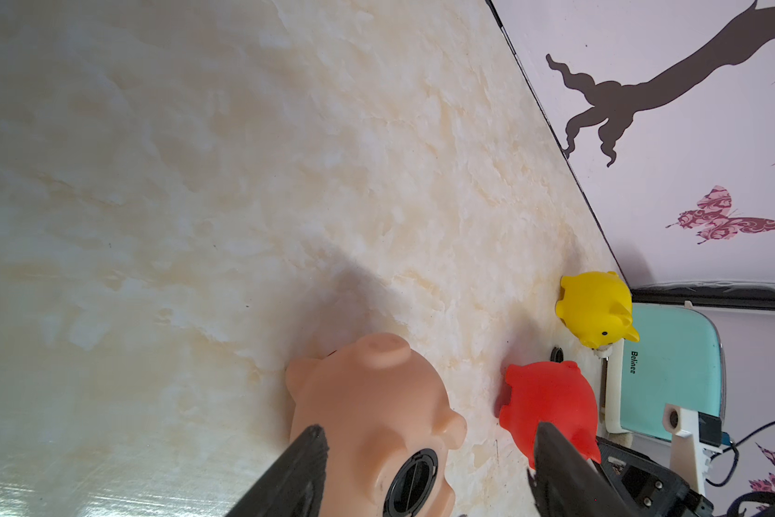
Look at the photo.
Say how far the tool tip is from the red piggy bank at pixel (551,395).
308 mm

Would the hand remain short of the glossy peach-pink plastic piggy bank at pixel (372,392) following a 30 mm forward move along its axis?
yes

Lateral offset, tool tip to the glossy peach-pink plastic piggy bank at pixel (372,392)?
30 mm left

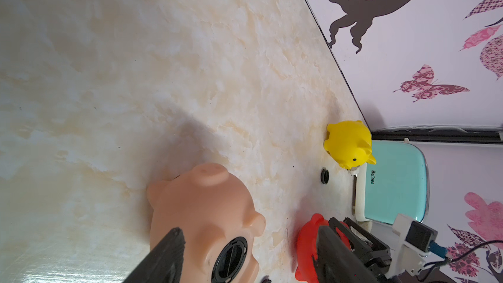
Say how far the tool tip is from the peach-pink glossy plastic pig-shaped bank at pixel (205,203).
81 mm

